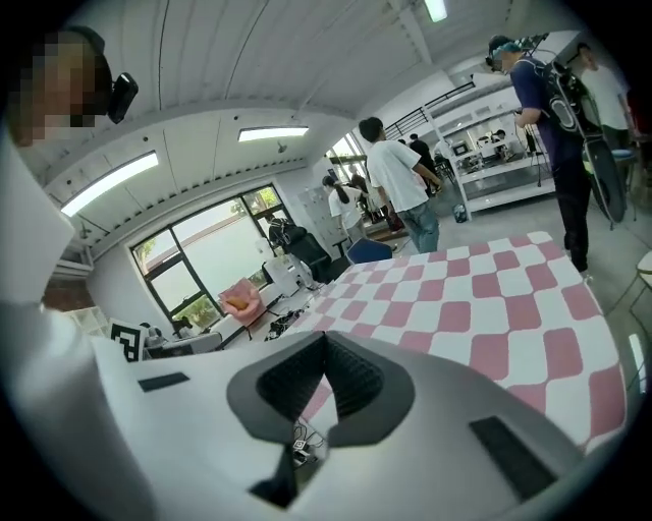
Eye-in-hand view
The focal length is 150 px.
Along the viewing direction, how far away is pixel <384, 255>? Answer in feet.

3.5 feet

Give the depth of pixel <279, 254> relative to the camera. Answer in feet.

11.8 feet

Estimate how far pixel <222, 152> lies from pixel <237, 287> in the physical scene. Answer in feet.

7.9 feet

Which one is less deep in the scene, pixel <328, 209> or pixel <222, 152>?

Pixel <222, 152>

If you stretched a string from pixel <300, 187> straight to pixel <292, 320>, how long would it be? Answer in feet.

11.0 feet

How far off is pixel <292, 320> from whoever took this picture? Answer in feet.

6.4 feet

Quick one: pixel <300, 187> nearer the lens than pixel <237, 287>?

Nope

